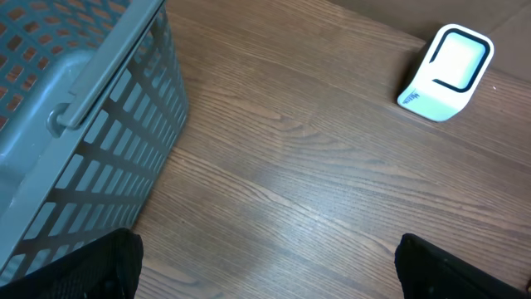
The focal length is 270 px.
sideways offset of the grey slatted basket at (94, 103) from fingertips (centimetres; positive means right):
-10.4
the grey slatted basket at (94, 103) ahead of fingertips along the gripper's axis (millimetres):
87
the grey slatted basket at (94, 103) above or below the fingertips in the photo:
above
